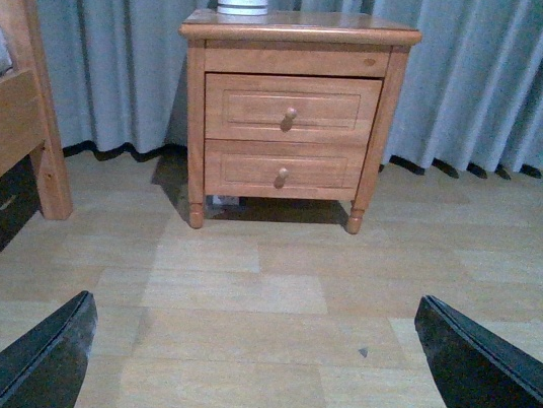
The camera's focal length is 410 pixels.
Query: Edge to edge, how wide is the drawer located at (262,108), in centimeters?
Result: 13.5 centimeters.
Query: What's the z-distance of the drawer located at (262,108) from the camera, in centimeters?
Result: 86.8 centimeters.
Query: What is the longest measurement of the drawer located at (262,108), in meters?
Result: 0.363 meters.
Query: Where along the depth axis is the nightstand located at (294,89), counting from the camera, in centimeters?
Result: 84.8 centimeters.
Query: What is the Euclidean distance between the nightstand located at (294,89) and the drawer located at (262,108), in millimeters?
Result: 75 millimeters.
